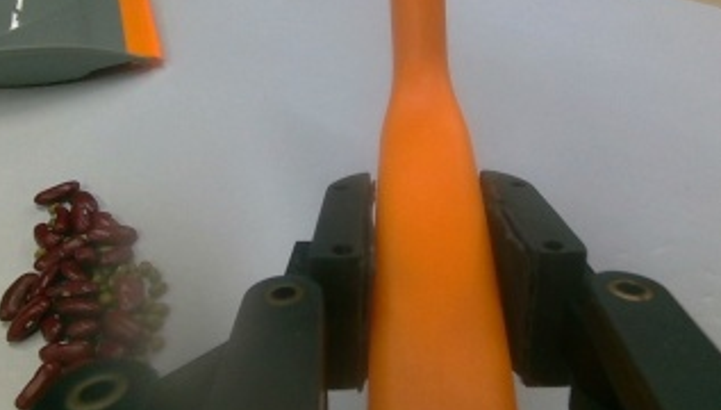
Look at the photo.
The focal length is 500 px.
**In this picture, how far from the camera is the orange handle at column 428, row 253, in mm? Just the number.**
87

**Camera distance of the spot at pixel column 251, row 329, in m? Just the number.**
0.065

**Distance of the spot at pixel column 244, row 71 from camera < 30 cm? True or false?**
True.

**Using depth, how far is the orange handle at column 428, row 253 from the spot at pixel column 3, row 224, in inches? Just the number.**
7.4

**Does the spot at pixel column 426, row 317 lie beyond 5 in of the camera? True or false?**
False.

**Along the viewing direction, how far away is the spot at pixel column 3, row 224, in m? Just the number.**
0.198

